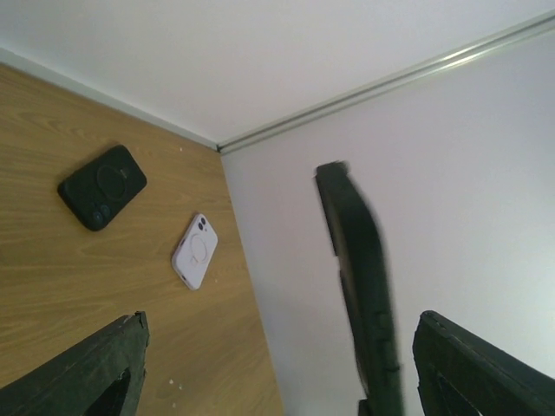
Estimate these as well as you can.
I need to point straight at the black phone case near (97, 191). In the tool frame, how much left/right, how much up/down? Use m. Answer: 0.240 left, then 0.098 down
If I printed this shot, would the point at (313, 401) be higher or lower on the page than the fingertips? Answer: lower
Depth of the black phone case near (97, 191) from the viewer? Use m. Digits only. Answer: 0.452
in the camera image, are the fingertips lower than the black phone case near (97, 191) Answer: yes
